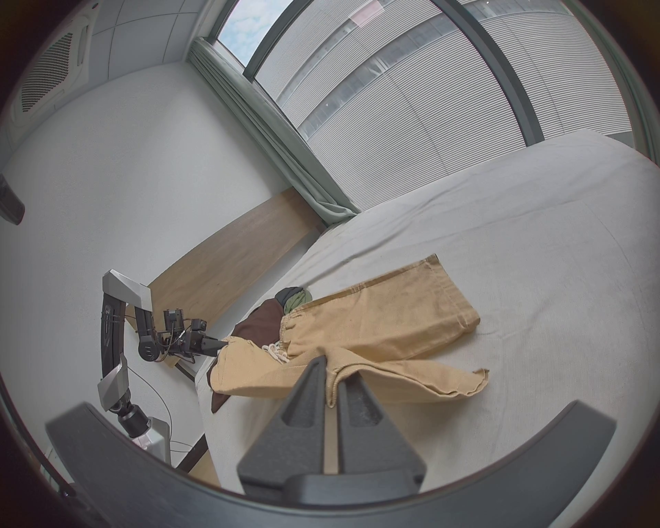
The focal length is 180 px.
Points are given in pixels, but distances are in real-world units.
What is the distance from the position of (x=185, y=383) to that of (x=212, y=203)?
1129mm

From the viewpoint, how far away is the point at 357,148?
107.4cm

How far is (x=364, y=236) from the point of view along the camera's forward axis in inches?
32.09

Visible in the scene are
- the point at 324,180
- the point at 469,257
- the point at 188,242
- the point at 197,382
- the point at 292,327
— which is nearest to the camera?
the point at 469,257

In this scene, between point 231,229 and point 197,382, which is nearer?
point 197,382

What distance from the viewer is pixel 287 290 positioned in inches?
27.86

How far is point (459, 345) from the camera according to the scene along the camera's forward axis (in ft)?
0.675

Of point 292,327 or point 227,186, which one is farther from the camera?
point 227,186

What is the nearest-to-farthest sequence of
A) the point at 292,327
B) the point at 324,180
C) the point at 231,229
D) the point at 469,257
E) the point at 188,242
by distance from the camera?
the point at 469,257, the point at 292,327, the point at 188,242, the point at 231,229, the point at 324,180

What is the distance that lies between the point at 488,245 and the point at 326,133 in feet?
4.150

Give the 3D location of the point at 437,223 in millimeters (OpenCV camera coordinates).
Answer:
(342, -129, 504)

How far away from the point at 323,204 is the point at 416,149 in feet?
2.459

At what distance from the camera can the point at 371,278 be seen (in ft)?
1.642

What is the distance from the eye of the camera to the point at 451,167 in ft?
2.794

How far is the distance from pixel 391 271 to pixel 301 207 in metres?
1.144

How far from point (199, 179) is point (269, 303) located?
1.014 metres

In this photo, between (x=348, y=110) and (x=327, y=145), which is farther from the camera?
(x=327, y=145)

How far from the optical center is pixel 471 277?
0.918 feet

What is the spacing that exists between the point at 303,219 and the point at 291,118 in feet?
2.766

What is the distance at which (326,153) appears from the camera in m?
1.197

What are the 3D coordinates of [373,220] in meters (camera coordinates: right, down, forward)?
(0.241, -0.242, 0.949)

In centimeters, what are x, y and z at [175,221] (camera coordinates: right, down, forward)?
(-93.2, -25.7, 85.6)

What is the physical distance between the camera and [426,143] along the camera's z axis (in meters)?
0.853
